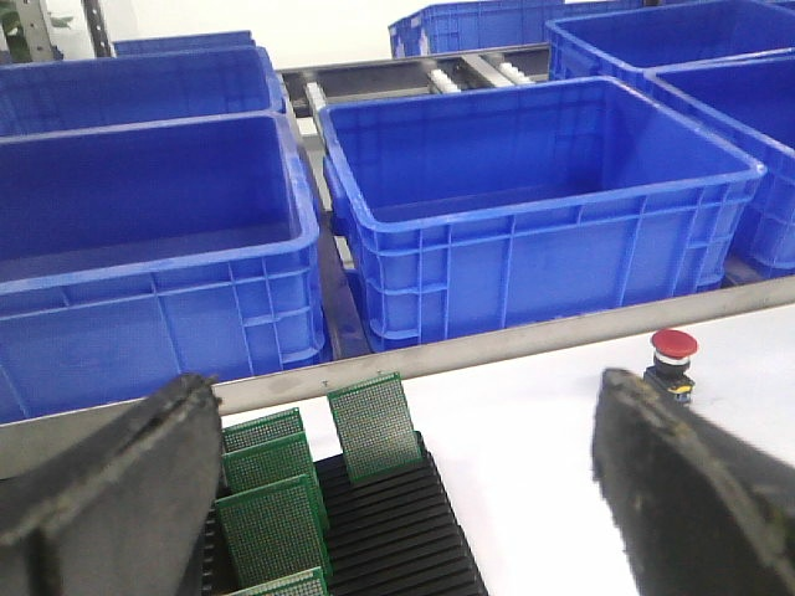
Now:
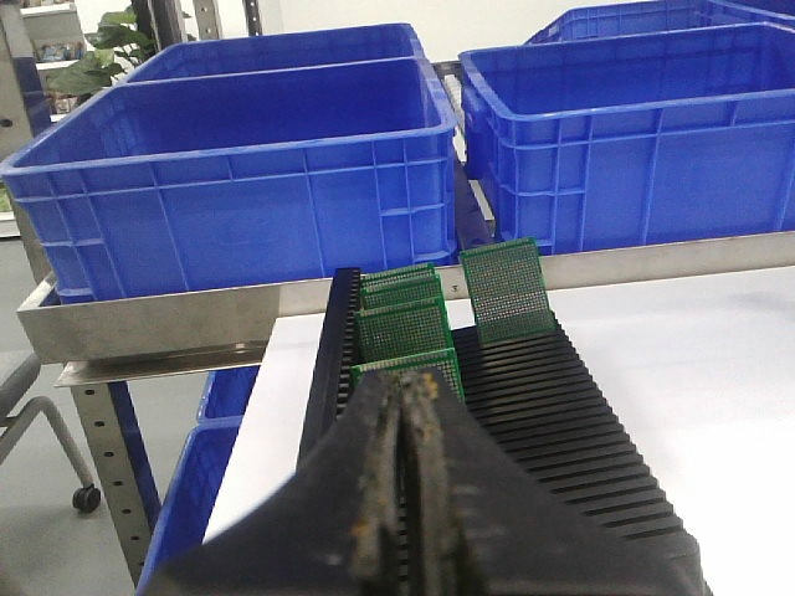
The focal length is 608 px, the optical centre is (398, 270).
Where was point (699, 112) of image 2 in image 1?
[549, 214]
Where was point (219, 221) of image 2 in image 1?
[57, 346]
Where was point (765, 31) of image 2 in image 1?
[609, 88]
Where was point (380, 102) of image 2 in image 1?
[238, 158]
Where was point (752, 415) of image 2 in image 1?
[596, 540]
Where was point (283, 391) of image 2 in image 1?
hidden
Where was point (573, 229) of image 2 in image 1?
[438, 317]
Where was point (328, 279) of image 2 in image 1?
hidden
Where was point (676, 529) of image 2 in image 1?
out of view
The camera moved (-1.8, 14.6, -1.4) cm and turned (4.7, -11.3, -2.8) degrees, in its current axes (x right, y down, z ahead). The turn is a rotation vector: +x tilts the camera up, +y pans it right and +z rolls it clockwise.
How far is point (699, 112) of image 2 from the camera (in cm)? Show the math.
Match in image 1: (549, 214)
Lens distortion: small
Without the rotation = (549, 214) rotated by (-4.7, 11.3, 2.8) degrees = (685, 273)
Shift in y = 273 - 112 = 161 px
Pixels from centre = 273 - 270 = 3 px
Depth = (focal length * move down - pixels from centre * move ahead) / shift = (608 * 14.6 - 3 * (-1.4)) / 161 = (8876.8 - (-4.2)) / 161 = 8881 / 161 = 55.2 cm
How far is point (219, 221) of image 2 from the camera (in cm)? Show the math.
Match in image 1: (57, 346)
Lens distortion: small
Without the rotation = (57, 346) rotated by (-4.7, 11.3, 2.8) degrees = (194, 376)
Shift in y = 376 - 221 = 155 px
Pixels from centre = 376 - 270 = 106 px
Depth = (focal length * move down - pixels from centre * move ahead) / shift = (608 * 14.6 - 106 * (-1.4)) / 155 = (8876.8 - (-148.4)) / 155 = 9025.2 / 155 = 58.2 cm
